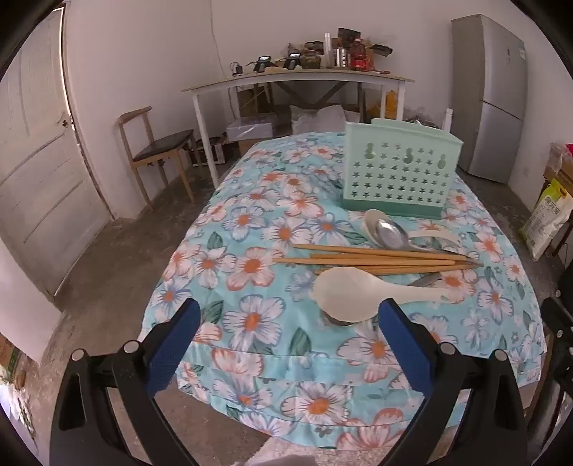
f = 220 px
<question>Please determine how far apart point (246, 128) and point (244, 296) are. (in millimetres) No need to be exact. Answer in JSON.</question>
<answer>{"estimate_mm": 1264}</answer>
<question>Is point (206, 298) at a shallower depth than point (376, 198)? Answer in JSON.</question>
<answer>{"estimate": true}</answer>
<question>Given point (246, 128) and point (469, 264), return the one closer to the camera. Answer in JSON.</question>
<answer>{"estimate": "point (469, 264)"}</answer>
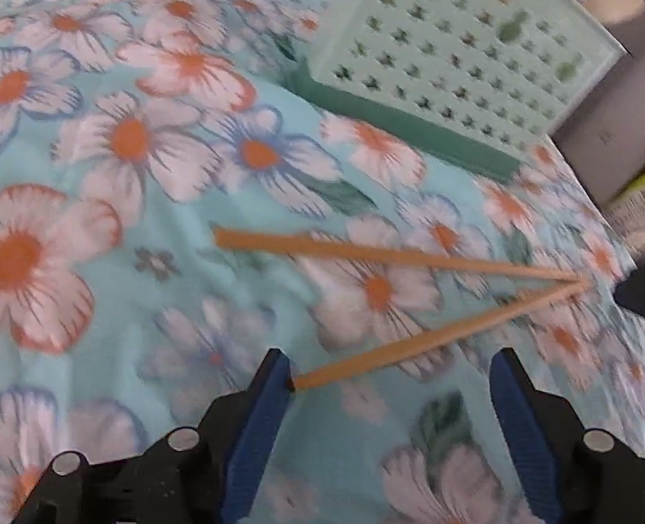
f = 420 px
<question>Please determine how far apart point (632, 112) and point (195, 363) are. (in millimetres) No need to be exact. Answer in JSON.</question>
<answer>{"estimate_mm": 2343}</answer>
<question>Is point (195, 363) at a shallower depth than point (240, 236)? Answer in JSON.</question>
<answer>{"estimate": true}</answer>
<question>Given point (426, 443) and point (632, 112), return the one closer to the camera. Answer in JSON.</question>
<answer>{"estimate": "point (426, 443)"}</answer>
